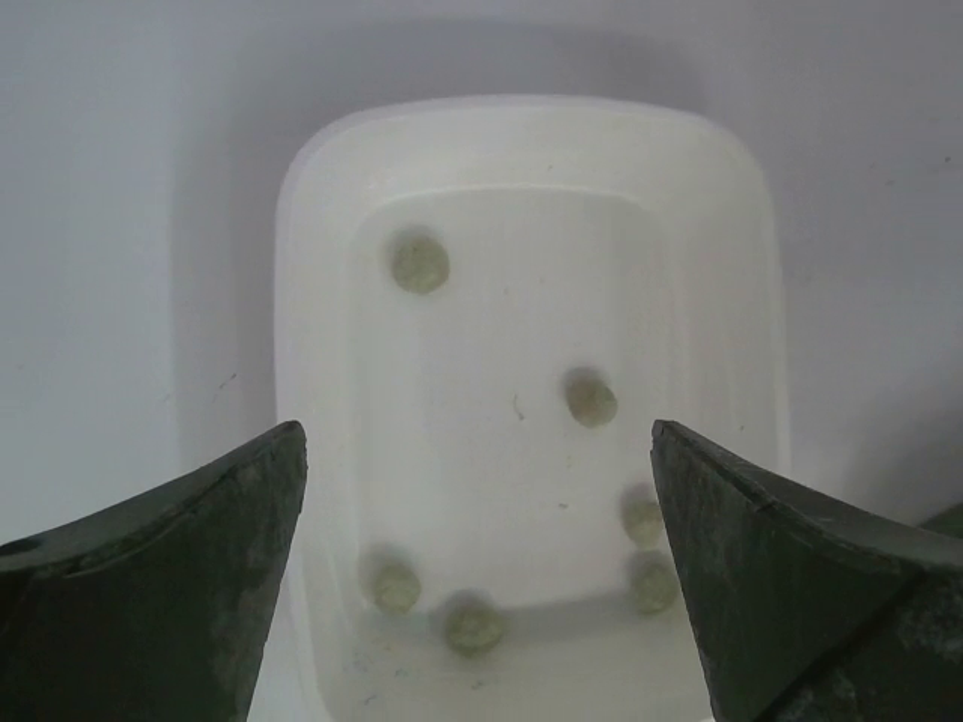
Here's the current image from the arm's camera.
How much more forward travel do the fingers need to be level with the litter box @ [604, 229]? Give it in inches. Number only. 9.5
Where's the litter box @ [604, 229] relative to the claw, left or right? right
